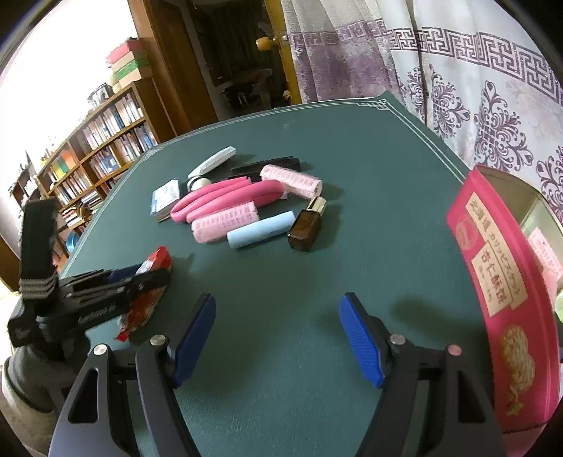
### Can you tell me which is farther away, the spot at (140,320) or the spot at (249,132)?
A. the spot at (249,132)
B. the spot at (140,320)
A

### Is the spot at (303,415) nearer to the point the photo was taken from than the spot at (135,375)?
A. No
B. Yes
A

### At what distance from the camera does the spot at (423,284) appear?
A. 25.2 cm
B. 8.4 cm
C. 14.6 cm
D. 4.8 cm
C

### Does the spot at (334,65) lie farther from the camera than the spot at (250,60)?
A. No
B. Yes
A

